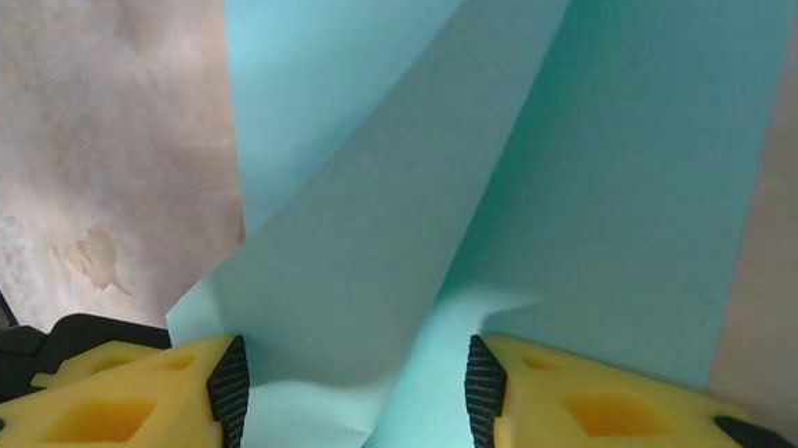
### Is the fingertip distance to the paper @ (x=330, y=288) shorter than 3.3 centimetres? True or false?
True

